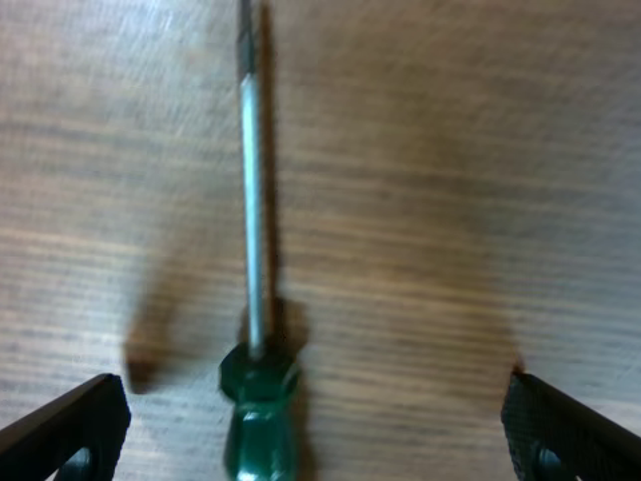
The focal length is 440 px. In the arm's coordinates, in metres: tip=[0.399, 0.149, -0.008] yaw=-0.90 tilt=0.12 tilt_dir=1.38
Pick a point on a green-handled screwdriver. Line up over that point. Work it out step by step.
Green-handled screwdriver: pixel (259, 372)
Where the gripper would land: (317, 376)
Gap right in the picture ~ -0.011 m
Gap up in the picture ~ 0.011 m
Picture right, in the arm's axes = (cos(yaw), sin(yaw)) = (cos(-0.90), sin(-0.90)) = (0.622, -0.783)
Picture up, in the arm's axes = (-sin(yaw), cos(yaw)) = (0.783, 0.622)
Move = gap right * picture right + gap up * picture up = -0.011 * (0.622, -0.783) + 0.011 * (0.783, 0.622) = (0.002, 0.015) m
Target = tip + move = (0.399, 0.149) + (0.002, 0.015) = (0.401, 0.164) m
Distance to move = sqrt(0.002**2 + 0.015**2) = 0.015 m
Lined up already (within 0.02 m)? 0.015 < 0.02, so yes
